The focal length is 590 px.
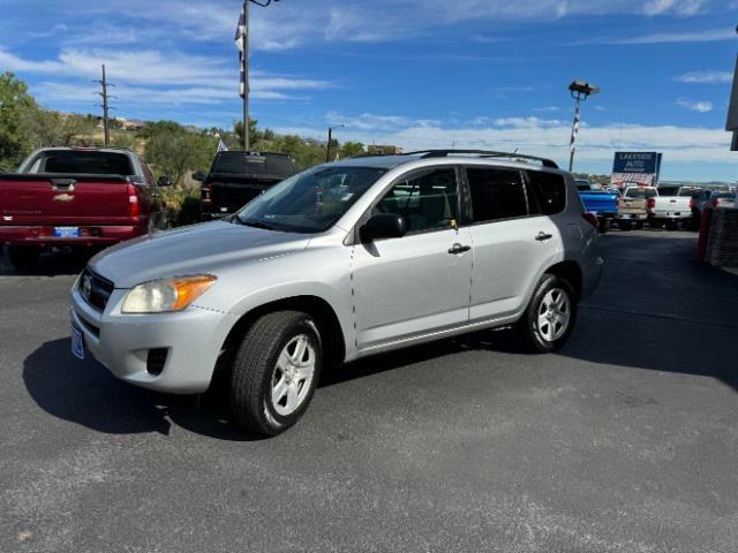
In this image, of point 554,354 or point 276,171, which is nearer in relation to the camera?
point 554,354

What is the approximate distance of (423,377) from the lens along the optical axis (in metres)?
4.66

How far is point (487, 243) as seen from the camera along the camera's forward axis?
4.55 m

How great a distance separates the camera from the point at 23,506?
9.05 feet

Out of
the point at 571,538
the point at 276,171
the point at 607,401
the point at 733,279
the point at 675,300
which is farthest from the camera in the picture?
the point at 276,171

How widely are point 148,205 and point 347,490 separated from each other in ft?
20.8

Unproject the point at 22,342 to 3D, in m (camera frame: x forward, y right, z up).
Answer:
(5.14, -3.01, -0.58)

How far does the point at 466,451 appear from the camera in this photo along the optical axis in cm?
348

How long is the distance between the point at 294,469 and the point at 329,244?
4.43 ft

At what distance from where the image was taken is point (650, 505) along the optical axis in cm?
298

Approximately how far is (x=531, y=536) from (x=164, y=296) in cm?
218

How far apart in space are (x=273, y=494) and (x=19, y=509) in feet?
3.82

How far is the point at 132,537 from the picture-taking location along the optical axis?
2.58 m

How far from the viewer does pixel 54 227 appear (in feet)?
24.6

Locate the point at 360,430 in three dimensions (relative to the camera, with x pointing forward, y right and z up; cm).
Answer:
(371, -5, -97)

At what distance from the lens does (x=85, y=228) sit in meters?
7.59

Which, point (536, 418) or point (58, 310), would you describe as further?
point (58, 310)

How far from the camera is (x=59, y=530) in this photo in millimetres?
2600

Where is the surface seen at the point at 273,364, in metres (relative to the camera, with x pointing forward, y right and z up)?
(3.36, -0.54, -0.50)

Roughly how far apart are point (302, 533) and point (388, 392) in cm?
177

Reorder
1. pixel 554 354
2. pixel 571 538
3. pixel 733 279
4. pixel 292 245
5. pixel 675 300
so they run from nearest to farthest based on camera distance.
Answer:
pixel 571 538 → pixel 292 245 → pixel 554 354 → pixel 675 300 → pixel 733 279

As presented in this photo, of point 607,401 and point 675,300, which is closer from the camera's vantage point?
point 607,401

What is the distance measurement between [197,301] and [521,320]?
3.01 metres
